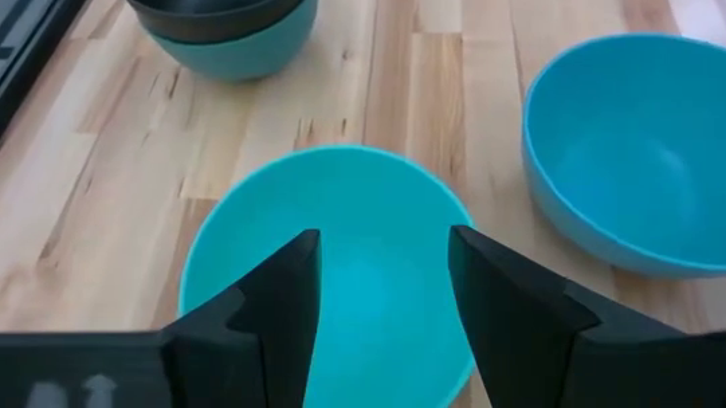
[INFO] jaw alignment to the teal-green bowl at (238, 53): Left: 8.7 cm / up: 2.8 cm
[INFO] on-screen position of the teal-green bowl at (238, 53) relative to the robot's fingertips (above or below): Above
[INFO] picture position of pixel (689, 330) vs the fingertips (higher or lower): Lower
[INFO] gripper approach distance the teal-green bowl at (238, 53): 23.2 cm
